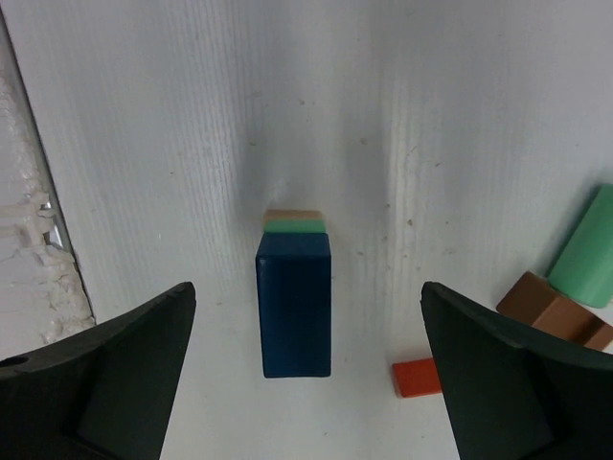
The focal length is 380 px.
**Question:** Scanning the picture left to right like English text, which would you reach first, the red block located at (x=417, y=377) or the blue block located at (x=295, y=305)?
**Answer:** the blue block

**Question:** If the green block located at (x=295, y=226) and the green cylinder located at (x=586, y=251) traded places, would the green block located at (x=295, y=226) end up to the right or left of the green cylinder located at (x=586, y=251)?
**Answer:** right

**Question:** Would moving the green block located at (x=295, y=226) leftward in the camera view bring it horizontally closer to the brown notched block located at (x=551, y=311)?
**Answer:** no

**Question:** Would the blue block located at (x=295, y=305) have to shift right in the image to move horizontally toward the green cylinder located at (x=586, y=251)?
**Answer:** yes

